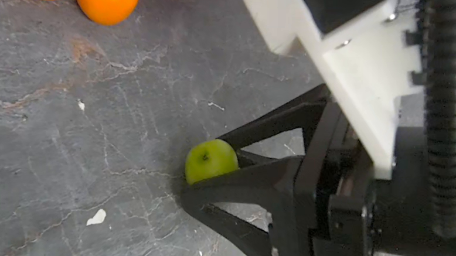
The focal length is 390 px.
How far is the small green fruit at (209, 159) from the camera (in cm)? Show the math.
Actual span ≈ 3.0 cm
Opposite edges: (185, 167), (234, 151)
Span in the image = √((234 - 185)² + (167 - 151)²) = 52 px
Distance from the camera = focal length × actual span / span in the image = 390 × 3.0 / 52 = 22.5 cm
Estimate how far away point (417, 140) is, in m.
0.169
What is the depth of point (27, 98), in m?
0.183
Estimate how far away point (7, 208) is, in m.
0.168
